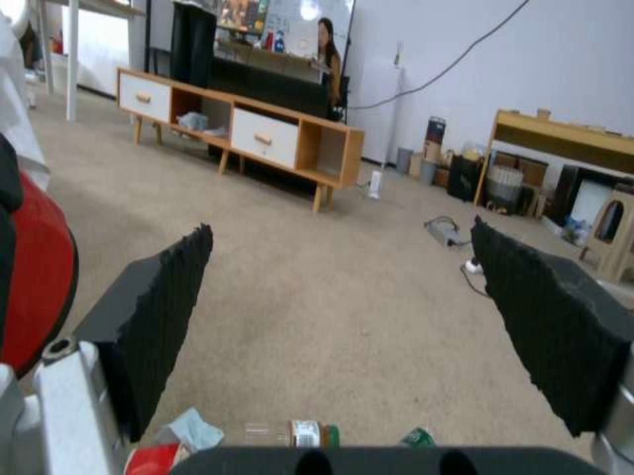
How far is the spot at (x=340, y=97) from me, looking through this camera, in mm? 3820 millimeters
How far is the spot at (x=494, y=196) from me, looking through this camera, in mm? 3295 millimeters
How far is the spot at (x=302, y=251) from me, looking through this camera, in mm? 1323 millimeters
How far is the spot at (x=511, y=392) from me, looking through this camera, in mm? 846 millimeters
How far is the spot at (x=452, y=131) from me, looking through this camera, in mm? 4193 millimeters
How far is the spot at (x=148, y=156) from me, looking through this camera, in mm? 2045 millimeters
